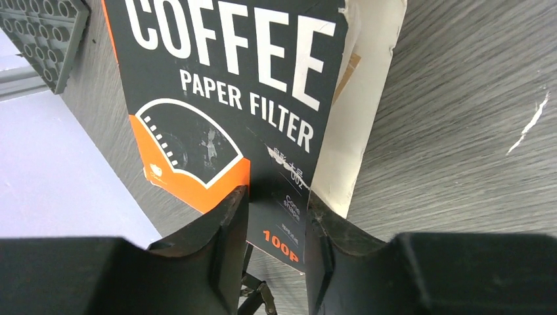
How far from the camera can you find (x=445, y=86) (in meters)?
0.116

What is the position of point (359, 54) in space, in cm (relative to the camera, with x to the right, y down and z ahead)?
(3.0, -3.9, 10.4)

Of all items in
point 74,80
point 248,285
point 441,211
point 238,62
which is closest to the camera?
point 238,62

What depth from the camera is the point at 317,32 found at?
0.079 meters

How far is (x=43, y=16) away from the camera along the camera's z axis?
0.892 feet

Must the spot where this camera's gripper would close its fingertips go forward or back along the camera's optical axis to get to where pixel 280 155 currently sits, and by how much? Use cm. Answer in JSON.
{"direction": "back", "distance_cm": 3.7}

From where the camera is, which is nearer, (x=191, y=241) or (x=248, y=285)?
(x=191, y=241)

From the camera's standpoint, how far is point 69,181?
0.434 metres

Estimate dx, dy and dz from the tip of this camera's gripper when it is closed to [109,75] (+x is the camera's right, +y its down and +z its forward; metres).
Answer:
(-0.168, -0.102, 0.135)

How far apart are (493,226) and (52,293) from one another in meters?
0.160

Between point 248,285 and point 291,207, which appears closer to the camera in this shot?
point 291,207

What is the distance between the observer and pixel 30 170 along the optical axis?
410 mm

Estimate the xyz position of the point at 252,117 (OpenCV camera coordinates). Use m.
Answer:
(-0.010, -0.016, 0.111)

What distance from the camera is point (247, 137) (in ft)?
0.388

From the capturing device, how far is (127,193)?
472 mm

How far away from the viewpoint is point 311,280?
115mm

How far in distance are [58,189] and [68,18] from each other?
0.920 ft

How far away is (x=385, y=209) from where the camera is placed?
0.160 metres

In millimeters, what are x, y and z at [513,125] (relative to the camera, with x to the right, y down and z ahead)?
(90, -13, 108)

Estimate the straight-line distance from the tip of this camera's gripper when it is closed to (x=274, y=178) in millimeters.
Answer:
30

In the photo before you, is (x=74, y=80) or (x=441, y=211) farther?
(x=74, y=80)

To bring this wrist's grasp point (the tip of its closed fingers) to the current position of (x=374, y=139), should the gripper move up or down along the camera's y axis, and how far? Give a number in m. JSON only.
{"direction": "up", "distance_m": 0.028}

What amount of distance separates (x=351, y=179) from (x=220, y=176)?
0.064m

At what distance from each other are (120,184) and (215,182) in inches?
15.71

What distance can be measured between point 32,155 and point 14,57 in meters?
0.143

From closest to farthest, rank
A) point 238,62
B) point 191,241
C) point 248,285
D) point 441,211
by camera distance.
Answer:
point 191,241 → point 238,62 → point 441,211 → point 248,285

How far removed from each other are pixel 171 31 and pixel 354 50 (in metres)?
0.071
